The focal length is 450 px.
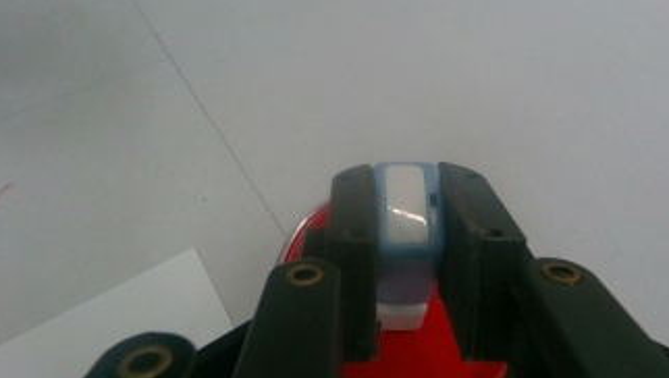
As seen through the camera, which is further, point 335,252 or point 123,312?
point 123,312

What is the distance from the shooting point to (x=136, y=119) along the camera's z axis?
19.6 cm

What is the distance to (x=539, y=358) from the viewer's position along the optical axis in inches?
2.55

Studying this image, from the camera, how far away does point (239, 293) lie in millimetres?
153

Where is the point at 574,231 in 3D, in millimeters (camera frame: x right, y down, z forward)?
(90, 16, 163)

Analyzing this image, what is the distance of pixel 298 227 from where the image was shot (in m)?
0.162

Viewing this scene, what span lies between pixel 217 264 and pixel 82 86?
0.368 ft

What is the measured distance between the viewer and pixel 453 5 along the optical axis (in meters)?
0.239

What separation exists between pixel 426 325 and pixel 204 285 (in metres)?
0.075

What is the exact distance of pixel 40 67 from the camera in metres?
0.213

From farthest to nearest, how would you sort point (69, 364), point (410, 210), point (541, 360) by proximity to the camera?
point (69, 364)
point (410, 210)
point (541, 360)

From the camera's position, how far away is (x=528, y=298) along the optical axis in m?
0.066

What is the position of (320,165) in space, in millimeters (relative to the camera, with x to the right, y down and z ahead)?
(-5, -10, 182)

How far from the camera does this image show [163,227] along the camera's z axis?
167mm

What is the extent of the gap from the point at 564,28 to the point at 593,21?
0.062 feet

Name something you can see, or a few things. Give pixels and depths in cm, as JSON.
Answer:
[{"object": "small white-and-blue block", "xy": [404, 231], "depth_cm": 8.8}]

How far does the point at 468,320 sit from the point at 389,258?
19 millimetres

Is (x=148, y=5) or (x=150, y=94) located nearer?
(x=150, y=94)
